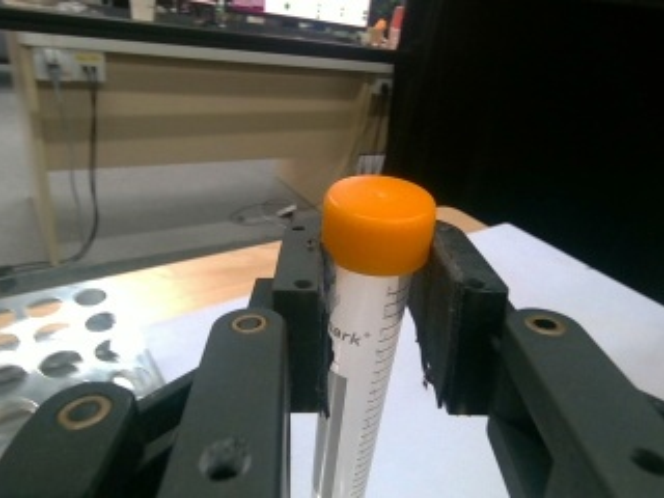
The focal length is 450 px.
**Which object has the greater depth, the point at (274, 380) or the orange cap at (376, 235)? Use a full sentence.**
Looking at the point at (274, 380) and the orange cap at (376, 235), the one further back is the orange cap at (376, 235).

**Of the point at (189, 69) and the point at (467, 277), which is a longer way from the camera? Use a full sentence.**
Between the point at (189, 69) and the point at (467, 277), the object deeper in the scene is the point at (189, 69).

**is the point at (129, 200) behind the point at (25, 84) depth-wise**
Yes.

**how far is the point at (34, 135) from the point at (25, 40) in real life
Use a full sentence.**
The point at (25, 40) and the point at (34, 135) are 26.1 centimeters apart.

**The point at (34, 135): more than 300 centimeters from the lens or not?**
No.

